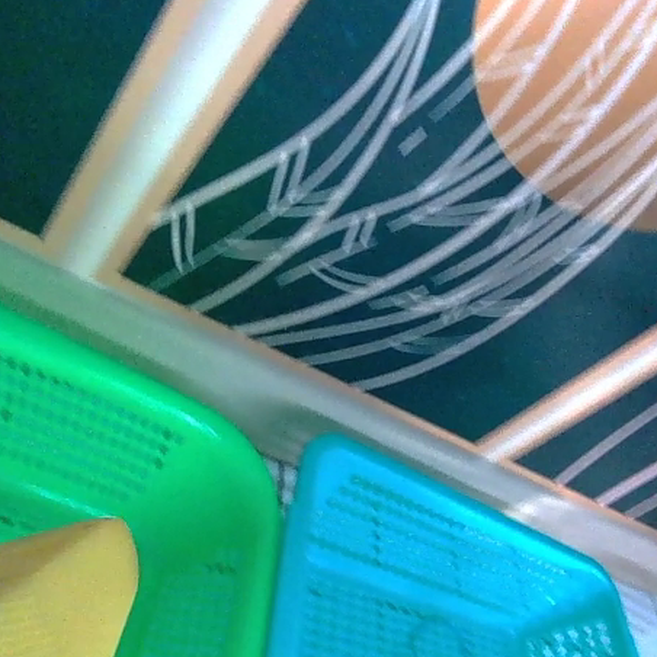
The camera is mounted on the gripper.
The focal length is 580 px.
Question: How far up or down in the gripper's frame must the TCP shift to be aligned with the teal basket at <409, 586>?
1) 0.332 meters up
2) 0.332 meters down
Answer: 2

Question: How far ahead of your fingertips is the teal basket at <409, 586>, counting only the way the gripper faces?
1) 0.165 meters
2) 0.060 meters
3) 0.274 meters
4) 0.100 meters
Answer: 3

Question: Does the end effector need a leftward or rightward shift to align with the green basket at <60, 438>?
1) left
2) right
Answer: 1

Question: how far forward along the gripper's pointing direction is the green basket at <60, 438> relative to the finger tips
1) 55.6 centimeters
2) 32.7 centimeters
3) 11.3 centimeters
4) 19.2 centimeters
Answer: 4

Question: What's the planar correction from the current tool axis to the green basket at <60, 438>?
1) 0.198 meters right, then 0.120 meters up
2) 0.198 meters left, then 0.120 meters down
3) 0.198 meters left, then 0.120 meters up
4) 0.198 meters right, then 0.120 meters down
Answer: 2

